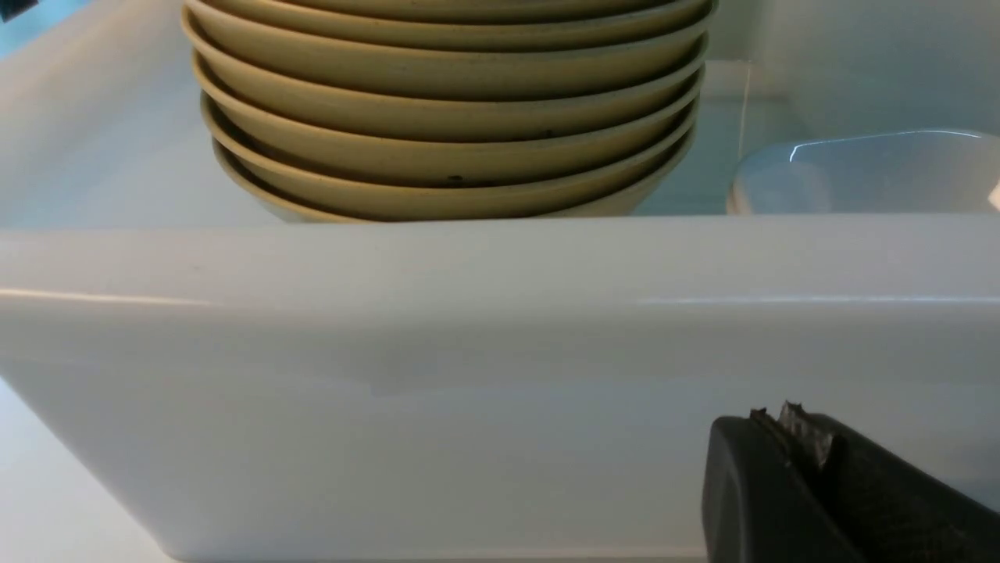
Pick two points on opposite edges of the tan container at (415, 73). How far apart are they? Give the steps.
True size ≈ 16.1 cm
Edges: (221, 47), (683, 59)
Size in the image = √((683 - 221)² + (59 - 47)²) = 462 px
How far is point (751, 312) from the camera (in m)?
0.125
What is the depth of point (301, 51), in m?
0.222
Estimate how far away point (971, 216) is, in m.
0.139
